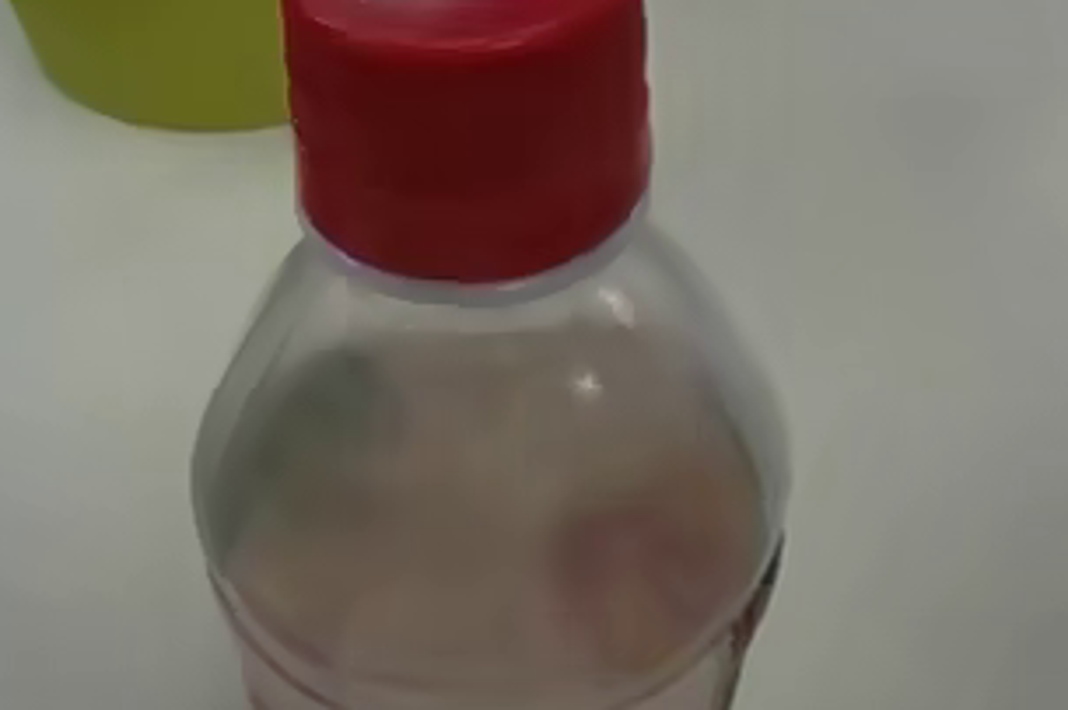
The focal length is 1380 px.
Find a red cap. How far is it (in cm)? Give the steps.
Position in the image: (463, 82)
Endpoints: (291, 90), (641, 68)
Apparent size = √((641 − 291)² + (90 − 68)²) = 351 px
Physical size ≈ 2.8 cm
Distance = focal length × physical size / apparent size = 1380 × 2.8 / 351 = 11.0 cm
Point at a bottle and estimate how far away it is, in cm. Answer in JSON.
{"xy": [495, 540], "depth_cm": 13.3}
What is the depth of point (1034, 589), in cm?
32.2
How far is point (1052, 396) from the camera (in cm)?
36.2
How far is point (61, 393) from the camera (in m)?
0.376
